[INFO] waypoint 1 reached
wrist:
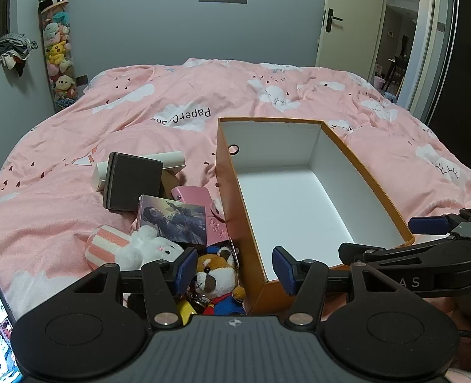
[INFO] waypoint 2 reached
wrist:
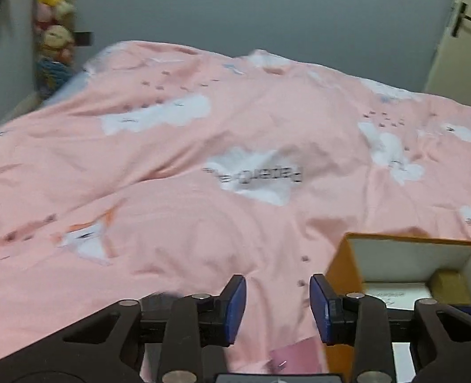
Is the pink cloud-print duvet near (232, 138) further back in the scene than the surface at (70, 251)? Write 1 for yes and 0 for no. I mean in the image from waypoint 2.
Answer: 1
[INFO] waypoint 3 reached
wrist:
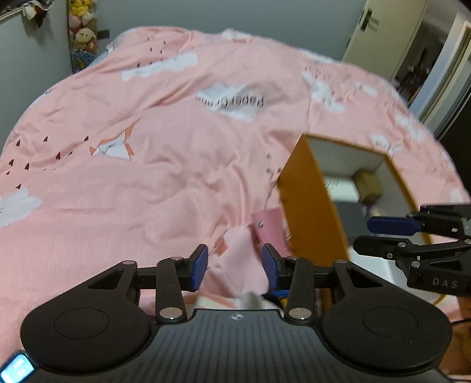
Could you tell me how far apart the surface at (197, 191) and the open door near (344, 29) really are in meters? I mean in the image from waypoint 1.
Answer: 2.297
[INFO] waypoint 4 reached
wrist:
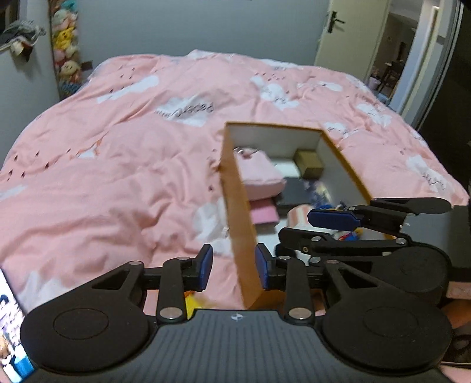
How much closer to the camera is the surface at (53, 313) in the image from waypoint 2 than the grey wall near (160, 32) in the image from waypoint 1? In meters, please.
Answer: 1.263
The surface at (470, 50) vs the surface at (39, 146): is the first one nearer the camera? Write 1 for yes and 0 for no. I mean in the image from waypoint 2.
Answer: 0
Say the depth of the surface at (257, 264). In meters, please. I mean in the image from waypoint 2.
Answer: 0.375
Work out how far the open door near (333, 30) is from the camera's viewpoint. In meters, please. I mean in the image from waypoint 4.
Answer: 1.495
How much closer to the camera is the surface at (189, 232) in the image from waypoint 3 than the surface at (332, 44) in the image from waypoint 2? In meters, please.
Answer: 1.550
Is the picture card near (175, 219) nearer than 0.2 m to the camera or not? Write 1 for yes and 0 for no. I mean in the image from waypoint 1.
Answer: 0
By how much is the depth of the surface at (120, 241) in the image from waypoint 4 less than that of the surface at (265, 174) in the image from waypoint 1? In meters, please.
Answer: 0.222
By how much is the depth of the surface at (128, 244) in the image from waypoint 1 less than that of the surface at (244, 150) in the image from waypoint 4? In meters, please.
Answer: 0.203
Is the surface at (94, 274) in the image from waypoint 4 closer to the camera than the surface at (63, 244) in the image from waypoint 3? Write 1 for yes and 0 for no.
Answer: 0
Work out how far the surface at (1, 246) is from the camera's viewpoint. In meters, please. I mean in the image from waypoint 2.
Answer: 0.342
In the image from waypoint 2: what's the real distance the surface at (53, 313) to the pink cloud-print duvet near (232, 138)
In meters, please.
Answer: 0.399
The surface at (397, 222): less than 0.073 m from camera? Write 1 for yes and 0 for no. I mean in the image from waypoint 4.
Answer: 0
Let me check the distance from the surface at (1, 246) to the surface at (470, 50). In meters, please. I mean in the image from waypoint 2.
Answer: 2.448
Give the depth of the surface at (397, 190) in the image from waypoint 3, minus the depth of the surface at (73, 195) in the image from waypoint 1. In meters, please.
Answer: 0.057
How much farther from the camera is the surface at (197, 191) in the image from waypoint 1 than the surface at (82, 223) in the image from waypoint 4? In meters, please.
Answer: 0.141
